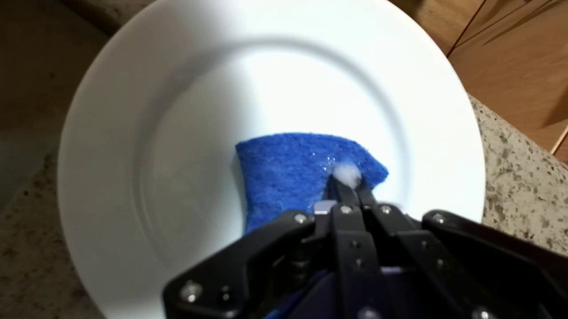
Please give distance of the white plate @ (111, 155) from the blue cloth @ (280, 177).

84 mm

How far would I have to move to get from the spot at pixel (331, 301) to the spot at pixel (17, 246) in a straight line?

184 mm

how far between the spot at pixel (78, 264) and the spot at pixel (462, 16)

1284 mm

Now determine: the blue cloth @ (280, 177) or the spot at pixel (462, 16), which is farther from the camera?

The spot at pixel (462, 16)

